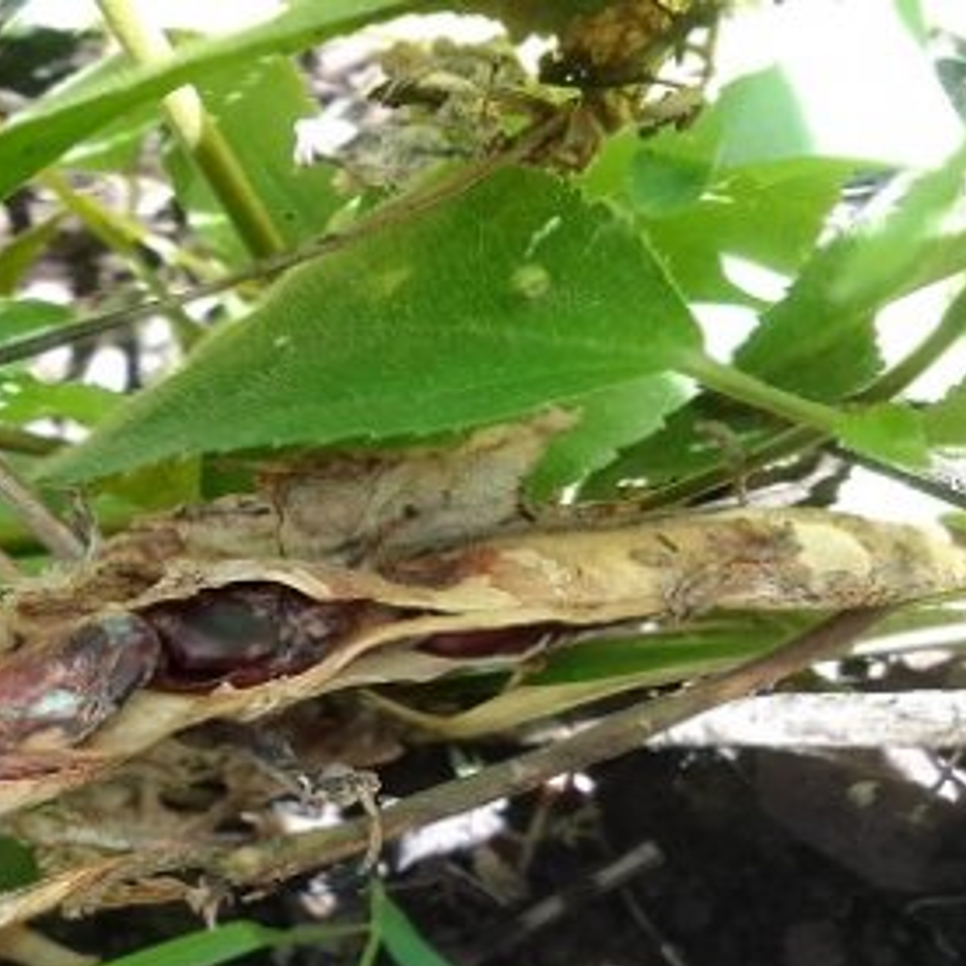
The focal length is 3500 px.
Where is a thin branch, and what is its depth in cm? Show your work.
Location: (544, 757)
Edges: (222, 876), (880, 617)
Span in the image = √((880 - 222)² + (876 - 617)²) = 707 px
Real span ≈ 4.3 cm
Distance = focal length · real span / span in the image = 3500 · 4.3 / 707 = 21.3 cm
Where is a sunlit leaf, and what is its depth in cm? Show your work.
Location: (414, 337)
Edges: (43, 470), (652, 260)
Span in the image = √((652 - 43)² + (470 - 260)²) = 644 px
Real span ≈ 3.5 cm
Distance = focal length · real span / span in the image = 3500 · 3.5 / 644 = 19.0 cm
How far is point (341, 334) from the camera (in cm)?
19.3
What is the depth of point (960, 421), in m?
0.215
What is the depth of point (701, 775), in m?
0.250
